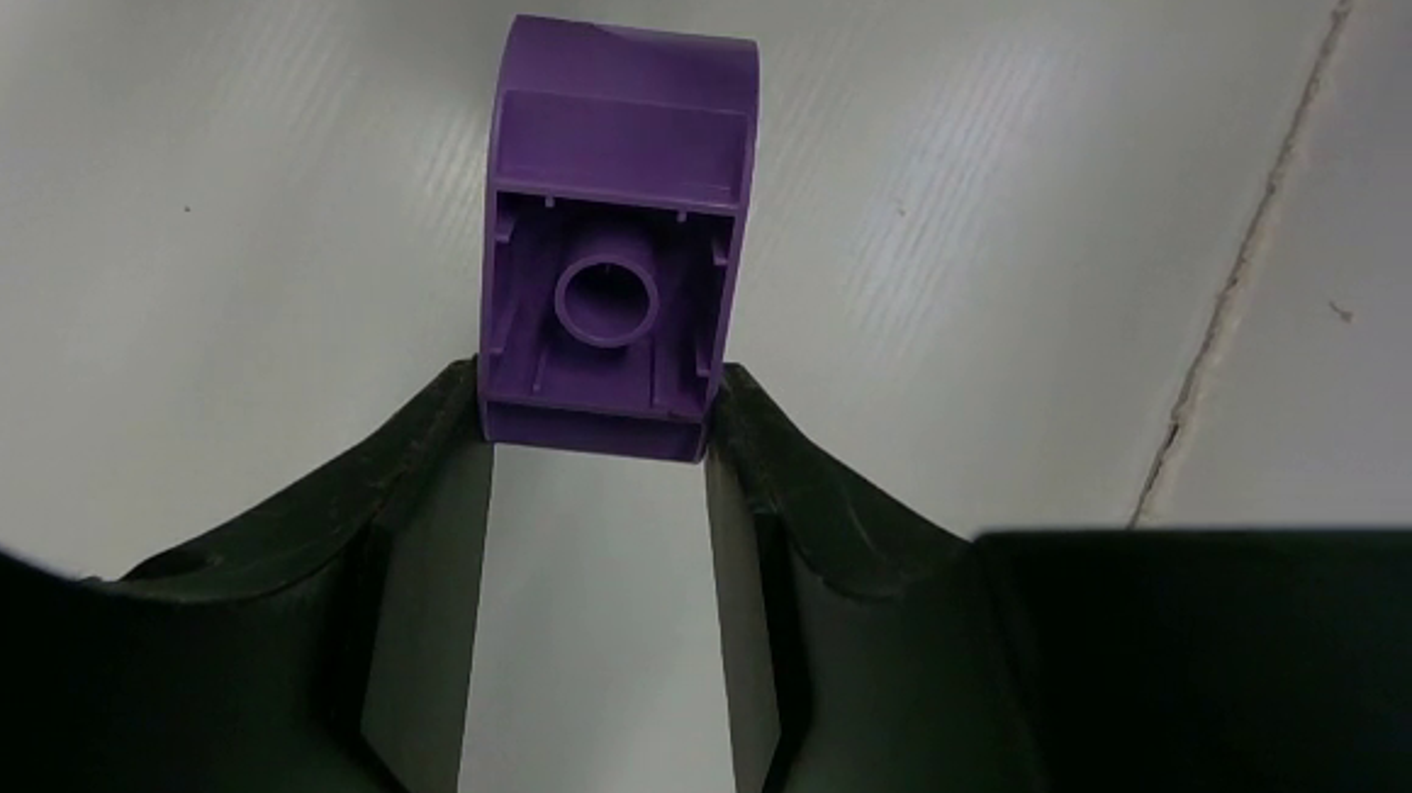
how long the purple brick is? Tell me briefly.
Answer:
It's 56 mm long.
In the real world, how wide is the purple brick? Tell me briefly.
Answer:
31 mm wide.
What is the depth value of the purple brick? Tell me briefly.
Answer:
Approximately 113 mm.
